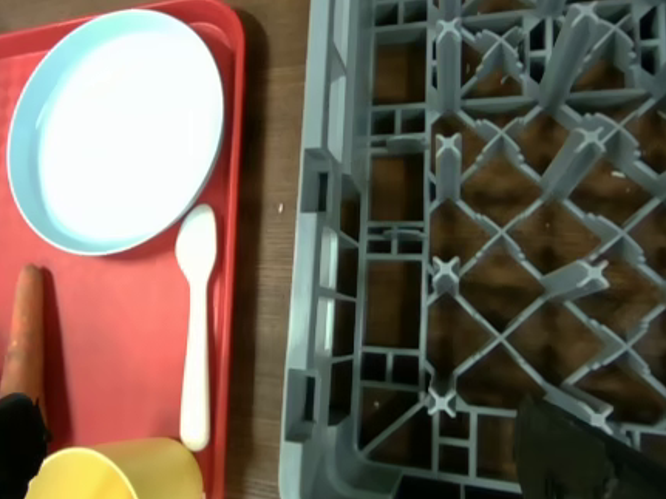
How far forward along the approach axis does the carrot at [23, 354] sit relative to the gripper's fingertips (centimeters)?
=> 21.1 centimeters
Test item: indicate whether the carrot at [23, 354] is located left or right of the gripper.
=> left
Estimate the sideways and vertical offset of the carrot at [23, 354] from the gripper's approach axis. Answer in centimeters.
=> 17.8 centimeters left, 15.0 centimeters down
